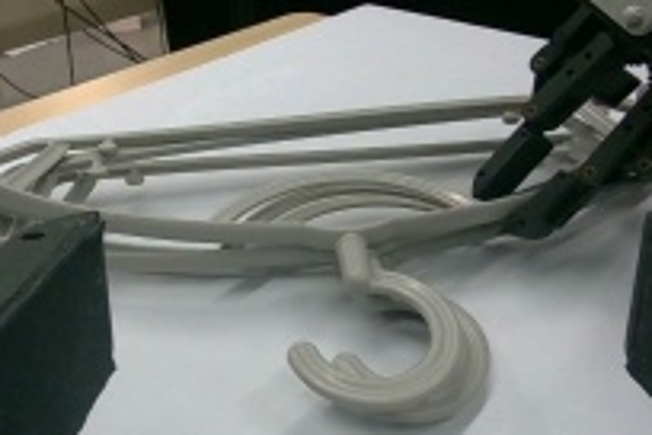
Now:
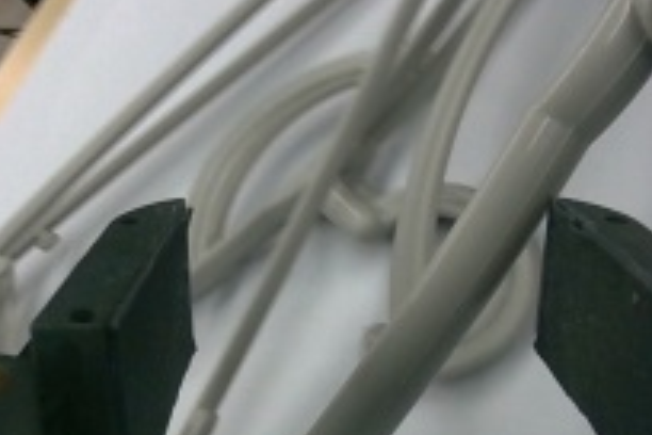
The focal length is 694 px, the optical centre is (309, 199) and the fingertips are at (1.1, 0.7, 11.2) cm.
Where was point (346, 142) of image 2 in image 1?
[385, 231]
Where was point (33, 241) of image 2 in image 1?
[122, 172]
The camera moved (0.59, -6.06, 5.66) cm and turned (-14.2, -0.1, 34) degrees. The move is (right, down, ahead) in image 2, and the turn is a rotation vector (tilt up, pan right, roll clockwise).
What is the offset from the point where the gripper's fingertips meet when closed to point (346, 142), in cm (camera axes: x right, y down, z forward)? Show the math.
Match in image 1: (385, 231)
Lens distortion: small
Corrected for the turn = (385, 231) rotated by (14.2, 0.1, -34) degrees = (343, 17)
Shift in y = 17 − 142 = -125 px
Pixels from centre = 17 − 199 = -182 px
Depth = (focal length × move down − pixels from centre × move ahead) / shift = (694 × (-6.06) − (-182) × 5.66) / (-125) = (-4205.64 − (-1030.12)) / (-125) = -3175.52 / (-125) = 25.4 cm
Right of the camera = (x − centre x) × depth / focal length = (346 − 309) × 25.4 / 694 = 1.4 cm
Down from the camera = (y − centre y) × depth / focal length = (142 − 199) × 25.4 / 694 = -2.1 cm
Offset = (right, down, depth) − fingertips = (1.4, -2.1, 25.4) − (1.1, 0.7, 11.2) = (0.3, -2.8, 14.2) cm
Is that point where the fingertips would close? no
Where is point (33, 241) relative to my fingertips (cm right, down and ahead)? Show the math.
Match in image 1: (122, 172)
Lens distortion: small
Corrected for the turn = (122, 172) rotated by (14.2, 0.1, -34) degrees = (86, 119)
Shift in y = 119 − 241 = -122 px
Pixels from centre = 119 − 199 = -80 px
Depth = (focal length × move down − pixels from centre × move ahead) / shift = (694 × (-6.06) − (-80) × 5.66) / (-122) = (-4205.64 − (-452.8)) / (-122) = -3752.84 / (-122) = 30.8 cm
Right of the camera = (x − centre x) × depth / focal length = (33 − 309) × 30.8 / 694 = -12.2 cm
Down from the camera = (y − centre y) × depth / focal length = (241 − 199) × 30.8 / 694 = 1.9 cm
Offset = (right, down, depth) − fingertips = (-12.2, 1.9, 30.8) − (1.1, 0.7, 11.2) = (-13.3, 1.2, 19.6) cm
Is that point where the fingertips would close? no
